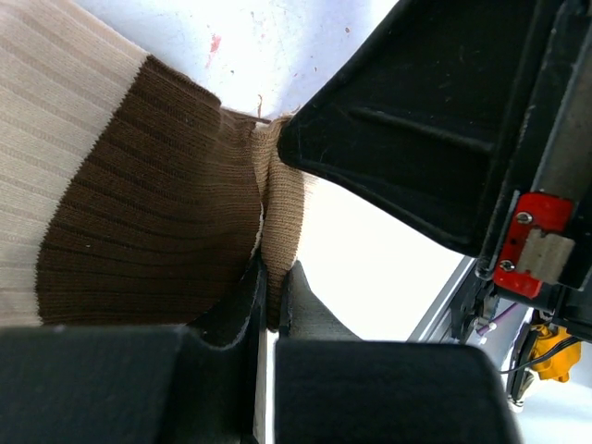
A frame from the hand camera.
Prompt: Which sits closer to the camera, the spot at pixel (x=449, y=139) or the spot at pixel (x=275, y=206), in this frame?
(A) the spot at pixel (x=449, y=139)
(B) the spot at pixel (x=275, y=206)
Response: A

Prompt: Please tell me the depth of the spot at pixel (x=331, y=324) as seen from the camera.
(A) 7.0 inches
(B) 3.2 inches
Response: B

Prompt: How far away does the spot at pixel (x=18, y=185) sit from the point where this was shot?
(A) 3.3 inches
(B) 1.6 inches
Response: A

Prompt: Ranking the spot at pixel (x=205, y=132) and the spot at pixel (x=354, y=264) by distance from the camera, which comes out farther?
(A) the spot at pixel (x=354, y=264)
(B) the spot at pixel (x=205, y=132)
Response: A

Prompt: Depth estimate for the spot at pixel (x=332, y=67), please.
(A) 6.4 inches
(B) 13.0 inches
(C) 26.7 inches
Response: A

